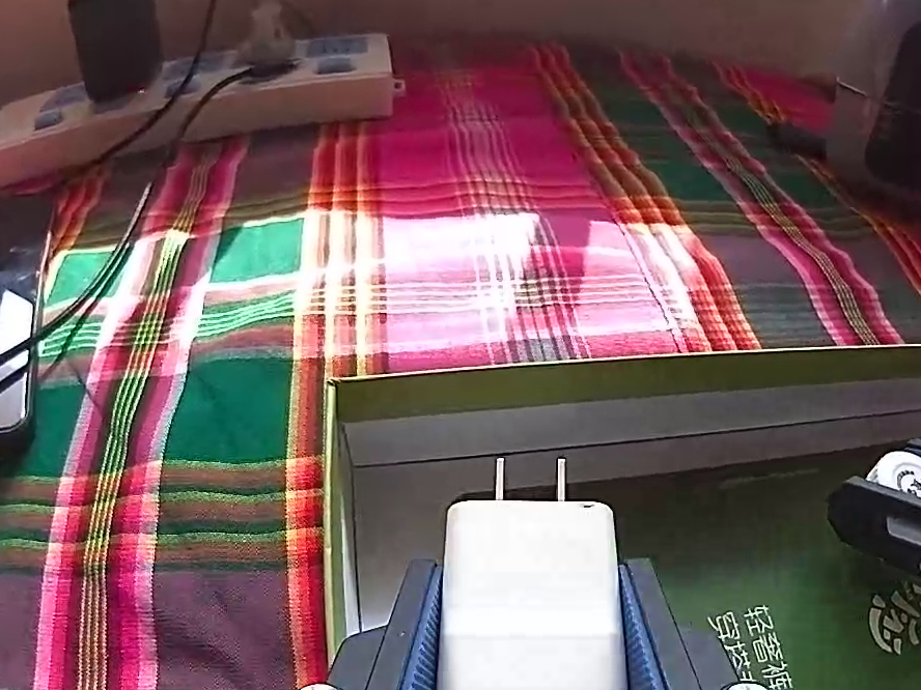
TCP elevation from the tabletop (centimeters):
2
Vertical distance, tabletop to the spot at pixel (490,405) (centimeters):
2
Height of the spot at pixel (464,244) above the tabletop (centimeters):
0
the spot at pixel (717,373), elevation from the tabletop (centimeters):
3
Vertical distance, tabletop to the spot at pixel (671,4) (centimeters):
4
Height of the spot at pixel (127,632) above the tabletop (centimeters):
0
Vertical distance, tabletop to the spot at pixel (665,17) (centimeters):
3
